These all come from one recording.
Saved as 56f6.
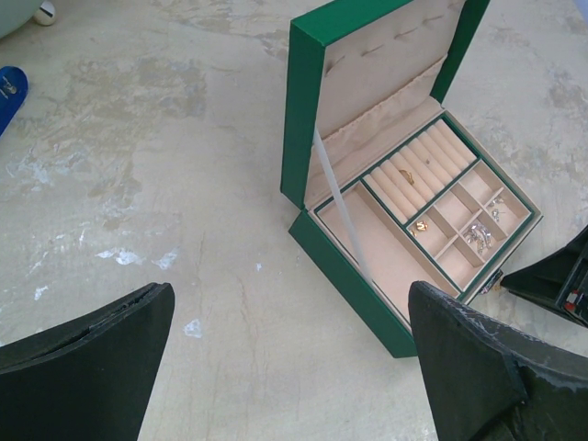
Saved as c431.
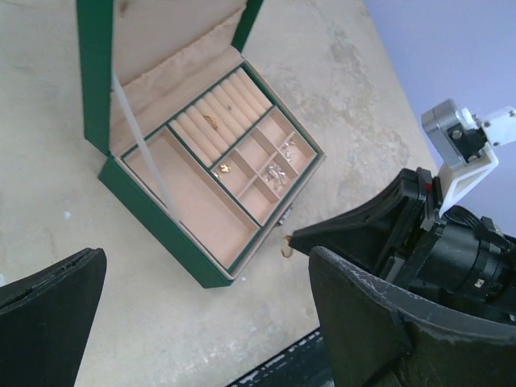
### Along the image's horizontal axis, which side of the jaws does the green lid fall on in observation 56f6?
right

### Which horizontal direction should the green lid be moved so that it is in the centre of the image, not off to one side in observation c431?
right

